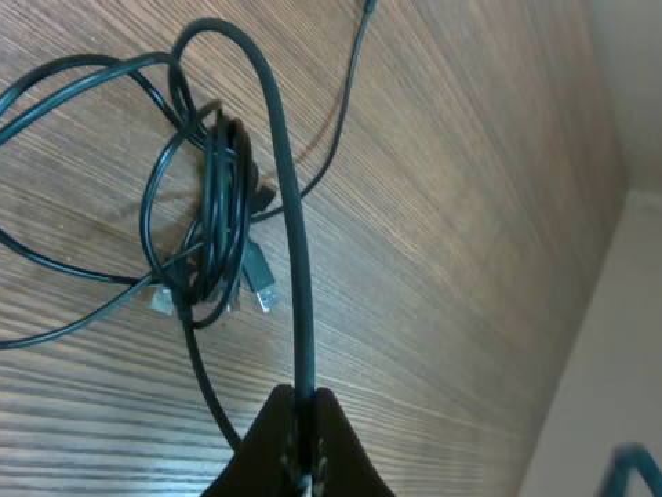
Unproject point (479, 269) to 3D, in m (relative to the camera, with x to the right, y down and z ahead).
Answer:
(0.161, 0.023, 0.497)

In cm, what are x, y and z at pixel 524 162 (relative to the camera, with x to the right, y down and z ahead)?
(22.0, -9.8, 52.1)

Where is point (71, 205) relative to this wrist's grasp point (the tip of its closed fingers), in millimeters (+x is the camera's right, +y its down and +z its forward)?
(-110, -53, 98)

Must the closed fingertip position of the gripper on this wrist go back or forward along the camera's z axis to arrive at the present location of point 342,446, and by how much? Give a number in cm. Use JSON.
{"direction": "back", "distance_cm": 2.9}

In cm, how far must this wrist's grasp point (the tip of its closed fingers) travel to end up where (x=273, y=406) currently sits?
1.7

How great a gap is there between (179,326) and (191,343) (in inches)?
0.51

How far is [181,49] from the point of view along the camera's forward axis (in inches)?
8.29

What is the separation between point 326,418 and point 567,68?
0.61 meters

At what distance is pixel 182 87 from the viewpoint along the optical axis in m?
0.21

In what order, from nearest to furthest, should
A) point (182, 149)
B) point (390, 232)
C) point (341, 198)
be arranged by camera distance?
point (182, 149) < point (341, 198) < point (390, 232)

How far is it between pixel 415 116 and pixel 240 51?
6.61 inches

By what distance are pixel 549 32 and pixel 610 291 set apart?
54.9 cm

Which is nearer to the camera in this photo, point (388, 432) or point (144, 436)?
point (144, 436)

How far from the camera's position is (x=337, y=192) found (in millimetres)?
313

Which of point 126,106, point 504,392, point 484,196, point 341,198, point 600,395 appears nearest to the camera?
point 126,106

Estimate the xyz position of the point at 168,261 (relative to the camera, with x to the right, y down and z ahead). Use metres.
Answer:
(-0.084, 0.007, 0.228)

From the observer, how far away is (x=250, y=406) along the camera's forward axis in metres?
0.30

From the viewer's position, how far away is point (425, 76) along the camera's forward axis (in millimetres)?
357

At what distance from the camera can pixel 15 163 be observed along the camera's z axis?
0.17 meters

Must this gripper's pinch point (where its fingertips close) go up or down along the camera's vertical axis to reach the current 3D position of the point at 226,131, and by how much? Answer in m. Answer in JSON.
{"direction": "up", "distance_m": 0.091}

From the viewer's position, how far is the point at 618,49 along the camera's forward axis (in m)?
0.60

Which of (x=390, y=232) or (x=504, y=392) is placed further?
(x=504, y=392)

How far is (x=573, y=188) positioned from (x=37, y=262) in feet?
2.21

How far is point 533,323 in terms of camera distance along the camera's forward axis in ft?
2.18

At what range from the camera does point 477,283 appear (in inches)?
19.88

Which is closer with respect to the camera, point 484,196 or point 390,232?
point 390,232

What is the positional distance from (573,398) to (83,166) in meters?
0.88
